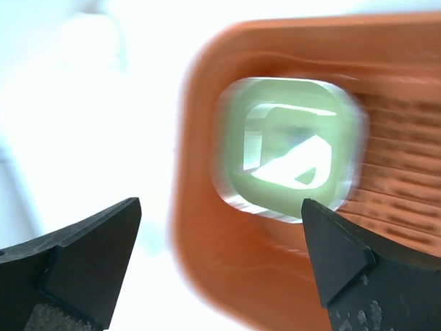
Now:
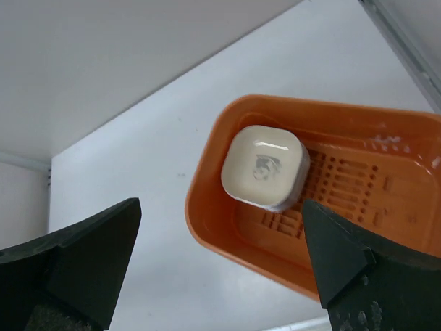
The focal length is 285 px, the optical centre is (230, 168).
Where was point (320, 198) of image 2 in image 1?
[385, 177]
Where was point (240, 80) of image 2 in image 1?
out of view
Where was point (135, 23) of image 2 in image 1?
out of view
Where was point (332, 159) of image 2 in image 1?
[402, 104]
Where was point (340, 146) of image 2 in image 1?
[416, 77]
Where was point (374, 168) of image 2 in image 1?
out of view
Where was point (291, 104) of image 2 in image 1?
[325, 29]
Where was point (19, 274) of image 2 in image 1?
on the gripper
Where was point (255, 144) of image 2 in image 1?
[263, 107]
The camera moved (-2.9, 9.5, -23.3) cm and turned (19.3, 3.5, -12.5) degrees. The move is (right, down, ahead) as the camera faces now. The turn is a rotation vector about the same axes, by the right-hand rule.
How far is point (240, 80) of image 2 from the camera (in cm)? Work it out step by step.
Same point in image 1: out of view, so can't triangulate
Estimated depth ≈ 73.0 cm
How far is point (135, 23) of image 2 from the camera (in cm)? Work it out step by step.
Same point in image 1: out of view, so can't triangulate
Estimated depth ≈ 66.9 cm
